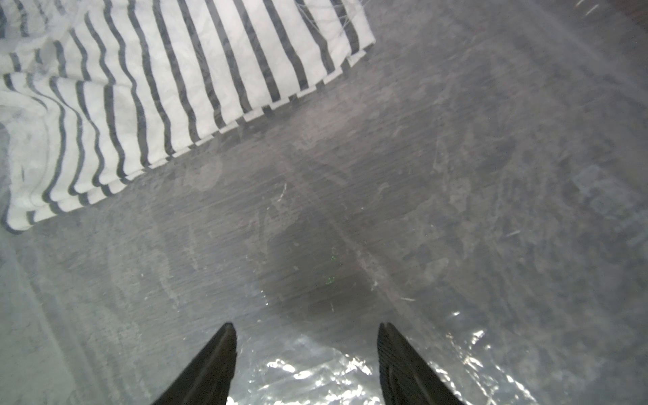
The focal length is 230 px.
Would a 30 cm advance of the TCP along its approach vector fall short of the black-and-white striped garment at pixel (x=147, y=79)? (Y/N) N
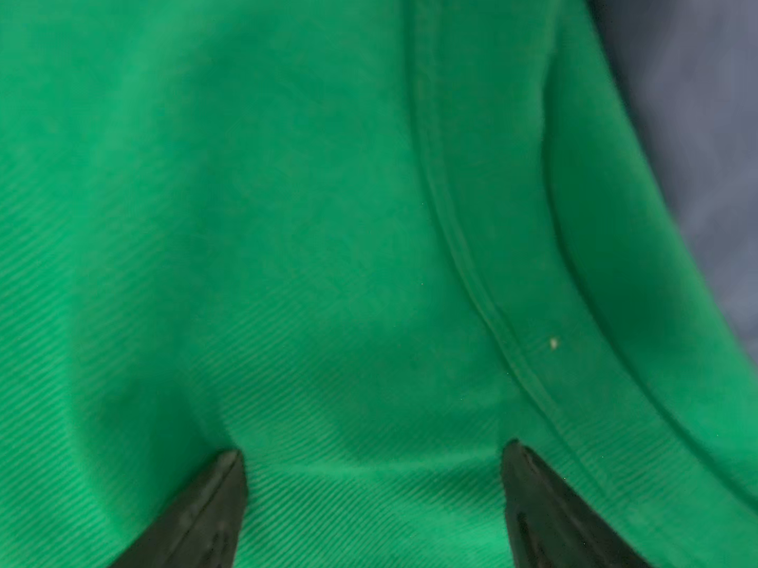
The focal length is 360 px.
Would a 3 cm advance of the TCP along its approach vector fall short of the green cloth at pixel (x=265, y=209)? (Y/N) N
